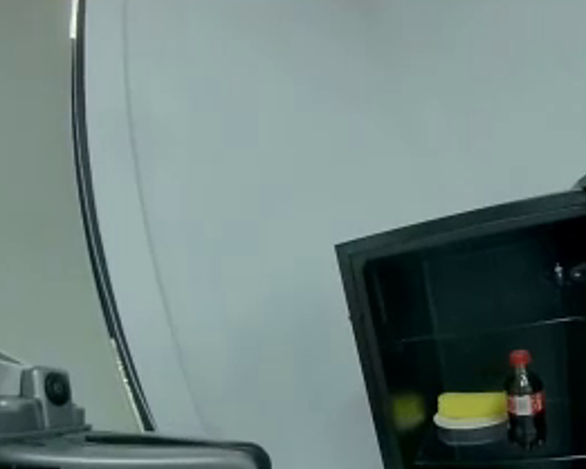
Input: Along the optical axis, what's the offset from the surface at (533,400) to the surface at (409,396), in cm? Return JSON.
Output: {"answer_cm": 12.6}
Input: The surface at (88,259) is less than 52 cm from camera, true? Return JSON.
Output: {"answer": false}
Input: How far off is the surface at (151,146) from whoever took this picture, in cm? Return JSON.
Output: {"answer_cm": 81.8}
Input: Estimate the distance between the camera and the surface at (380,140). Answer in cm. Return JSON.
Output: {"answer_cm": 118.6}
